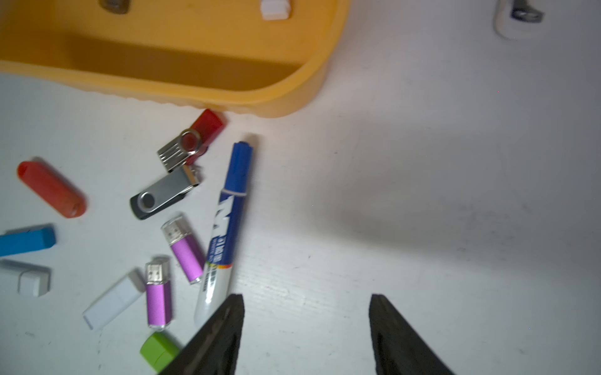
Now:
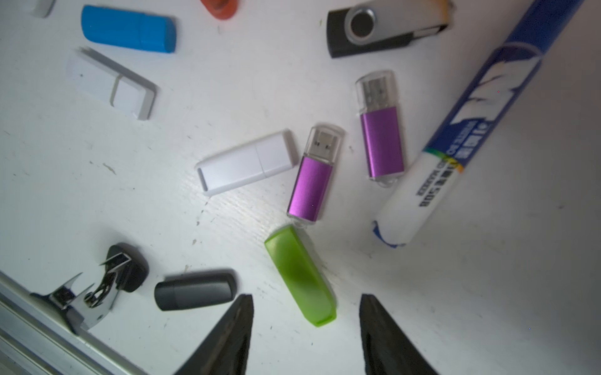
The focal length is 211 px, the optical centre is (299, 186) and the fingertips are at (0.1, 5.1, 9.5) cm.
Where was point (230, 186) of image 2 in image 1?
[108, 320]
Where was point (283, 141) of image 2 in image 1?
[129, 280]
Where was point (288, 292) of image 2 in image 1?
out of view
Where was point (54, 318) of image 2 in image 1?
out of view
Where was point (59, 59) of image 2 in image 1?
out of view
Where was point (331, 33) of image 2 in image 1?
[134, 210]
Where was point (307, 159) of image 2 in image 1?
[148, 285]
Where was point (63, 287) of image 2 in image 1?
out of view
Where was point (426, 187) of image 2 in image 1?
[206, 284]
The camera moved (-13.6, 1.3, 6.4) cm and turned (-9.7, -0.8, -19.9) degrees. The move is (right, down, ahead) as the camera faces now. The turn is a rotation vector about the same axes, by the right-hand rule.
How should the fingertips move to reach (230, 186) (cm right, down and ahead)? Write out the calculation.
Same point in image 1: (108, 320)
Lens distortion: small
Corrected for the turn = (108, 320) rotated by (9.7, 0.8, 19.9) degrees = (99, 209)
Parallax in x = 99 - 230 = -131 px
Pixels from centre = 99 - 299 = -200 px
Depth = (focal length * move right - pixels from centre * move ahead) / parallax = (211 * (-13.6) - (-200) * 6.4) / (-131) = (-2869.6 - (-1280)) / (-131) = -1589.6 / (-131) = 12.1 cm
Right of the camera = (x - centre x) * depth / focal length = (230 - 299) * 12.1 / 211 = -4.0 cm
Down from the camera = (y - centre y) * depth / focal length = (186 - 186) * 12.1 / 211 = 0.0 cm
From the fingertips = (right, down, depth) - fingertips = (-4.0, 0.0, 12.1) - (0.1, 5.1, 9.5) = (-4.1, -5.1, 2.6) cm
If I closed now, would that point be between the fingertips? no
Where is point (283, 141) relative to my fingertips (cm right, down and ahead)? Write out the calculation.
Same point in image 1: (129, 280)
Lens distortion: small
Corrected for the turn = (129, 280) rotated by (9.7, 0.8, 19.9) degrees = (125, 181)
Parallax in x = 125 - 283 = -158 px
Pixels from centre = 125 - 299 = -174 px
Depth = (focal length * move right - pixels from centre * move ahead) / parallax = (211 * (-13.6) - (-174) * 6.4) / (-158) = (-2869.6 - (-1113.6)) / (-158) = -1756 / (-158) = 11.1 cm
Right of the camera ~ -0.9 cm
Down from the camera ~ -2.2 cm
From the fingertips = (right, down, depth) - fingertips = (-0.9, -2.2, 11.1) - (0.1, 5.1, 9.5) = (-1.0, -7.3, 1.6) cm
If I closed now, would that point be between the fingertips? no
